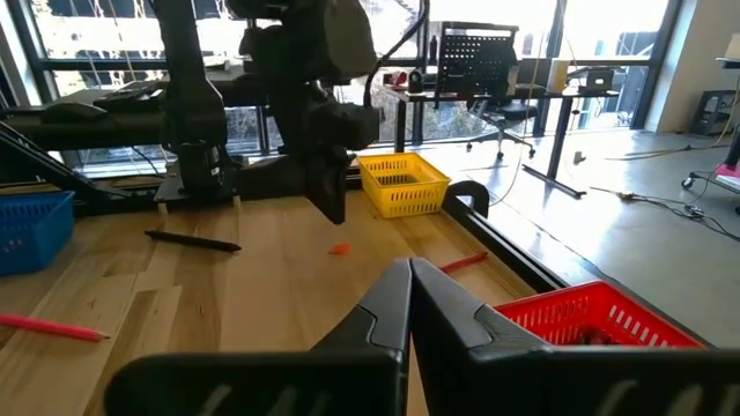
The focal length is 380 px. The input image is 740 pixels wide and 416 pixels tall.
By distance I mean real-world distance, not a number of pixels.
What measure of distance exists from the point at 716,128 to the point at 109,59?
630.3cm

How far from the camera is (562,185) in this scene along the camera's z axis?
9.755ft

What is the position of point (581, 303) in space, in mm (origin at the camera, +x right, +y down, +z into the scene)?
(172, 80, 314)

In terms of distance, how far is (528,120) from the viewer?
3763 mm

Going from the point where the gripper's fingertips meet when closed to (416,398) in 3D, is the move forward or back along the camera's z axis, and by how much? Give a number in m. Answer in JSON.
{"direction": "forward", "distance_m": 0.171}

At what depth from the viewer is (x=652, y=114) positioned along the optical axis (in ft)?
15.000

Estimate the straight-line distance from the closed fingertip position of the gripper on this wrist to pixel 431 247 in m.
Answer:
0.381

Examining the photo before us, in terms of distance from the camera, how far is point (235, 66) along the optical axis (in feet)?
3.645

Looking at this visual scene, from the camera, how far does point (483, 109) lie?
11.851 ft

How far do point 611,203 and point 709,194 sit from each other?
0.895 meters

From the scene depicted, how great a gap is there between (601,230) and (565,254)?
0.478 metres

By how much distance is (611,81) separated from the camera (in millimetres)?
2605

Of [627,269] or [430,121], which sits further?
[430,121]

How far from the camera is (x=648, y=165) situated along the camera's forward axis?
11.558 ft

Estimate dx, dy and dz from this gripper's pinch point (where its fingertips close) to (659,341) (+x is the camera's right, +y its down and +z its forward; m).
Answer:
(0.201, 0.081, 0.168)

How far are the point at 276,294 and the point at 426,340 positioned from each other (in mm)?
335

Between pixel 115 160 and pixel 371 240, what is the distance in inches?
132.52

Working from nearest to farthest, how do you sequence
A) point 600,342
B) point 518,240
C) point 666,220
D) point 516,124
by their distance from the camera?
point 600,342 < point 518,240 < point 666,220 < point 516,124

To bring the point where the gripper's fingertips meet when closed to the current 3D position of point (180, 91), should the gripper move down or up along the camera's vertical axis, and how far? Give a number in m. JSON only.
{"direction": "up", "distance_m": 0.180}

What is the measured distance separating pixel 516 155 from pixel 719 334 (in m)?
2.328

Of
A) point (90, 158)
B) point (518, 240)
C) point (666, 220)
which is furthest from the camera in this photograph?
point (90, 158)

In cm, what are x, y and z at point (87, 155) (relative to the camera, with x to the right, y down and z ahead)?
(-241.4, -43.8, 308.4)

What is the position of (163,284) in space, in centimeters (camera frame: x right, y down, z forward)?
(-23.1, 8.3, 40.2)

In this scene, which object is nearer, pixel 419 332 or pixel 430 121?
pixel 419 332

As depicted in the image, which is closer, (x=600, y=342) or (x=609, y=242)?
(x=600, y=342)

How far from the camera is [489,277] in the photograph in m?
0.424

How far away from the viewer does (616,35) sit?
13.463ft
